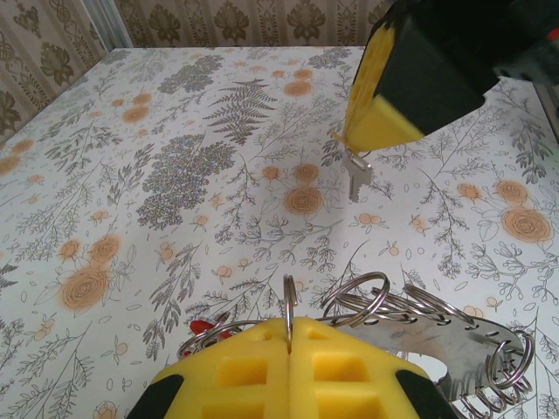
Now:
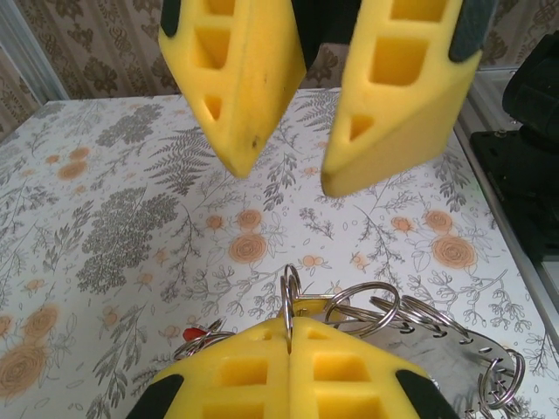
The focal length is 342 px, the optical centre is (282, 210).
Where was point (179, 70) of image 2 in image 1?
moved
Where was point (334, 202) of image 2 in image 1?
[396, 163]
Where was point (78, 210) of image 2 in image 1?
[139, 152]
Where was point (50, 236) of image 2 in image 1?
[114, 173]
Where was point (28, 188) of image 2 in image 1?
[95, 129]
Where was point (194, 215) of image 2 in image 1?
[250, 164]
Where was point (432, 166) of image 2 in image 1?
[509, 134]
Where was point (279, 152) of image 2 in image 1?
[341, 109]
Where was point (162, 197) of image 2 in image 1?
[220, 145]
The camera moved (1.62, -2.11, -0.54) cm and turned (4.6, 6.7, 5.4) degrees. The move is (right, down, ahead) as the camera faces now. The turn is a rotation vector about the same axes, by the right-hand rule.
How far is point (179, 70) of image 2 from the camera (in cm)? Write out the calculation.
Same point in image 1: it moved, so can't triangulate
Depth ≈ 8.5 cm
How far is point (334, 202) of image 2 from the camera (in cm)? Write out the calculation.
Same point in image 1: (396, 163)
Lens distortion: small
Corrected for the turn = (396, 163) rotated by (-4.6, -6.7, -5.4) degrees = (349, 183)
Shift in y = 183 − 202 = -19 px
Pixels from centre = 183 − 210 = -27 px
Depth = (focal length × move down − pixels from centre × move ahead) / shift = (342 × (-2.11) − (-27) × (-0.54)) / (-19) = (-721.62 − 14.58) / (-19) = -736.2 / (-19) = 38.7 cm
